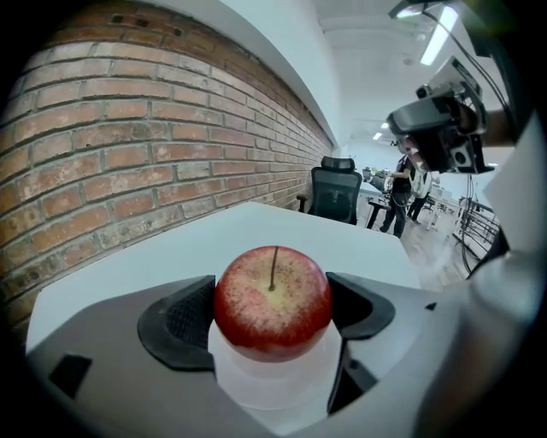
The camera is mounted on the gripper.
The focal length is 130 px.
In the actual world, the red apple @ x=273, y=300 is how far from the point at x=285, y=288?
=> I get 1.1 cm.
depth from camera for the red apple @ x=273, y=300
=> Maybe 6.7 cm.
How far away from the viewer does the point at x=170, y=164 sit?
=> Approximately 27.7 cm.
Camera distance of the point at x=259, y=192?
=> That's 64.4 cm.
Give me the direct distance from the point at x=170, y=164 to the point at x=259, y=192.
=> About 42.1 cm apart.
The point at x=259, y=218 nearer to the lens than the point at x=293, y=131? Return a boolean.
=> True
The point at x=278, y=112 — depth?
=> About 61.2 cm.
